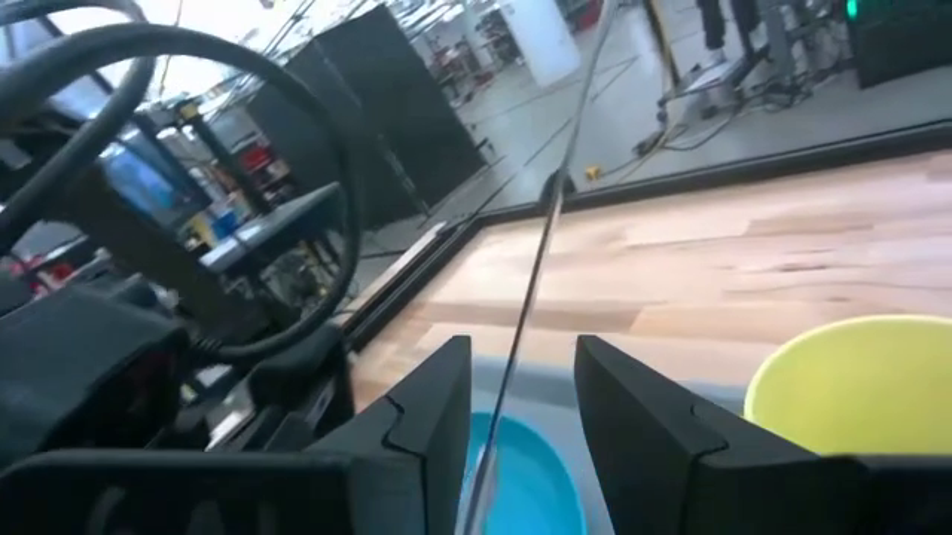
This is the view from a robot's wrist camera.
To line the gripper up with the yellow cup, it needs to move 13.2 cm right.
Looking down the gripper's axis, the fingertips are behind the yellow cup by 6.0 cm.
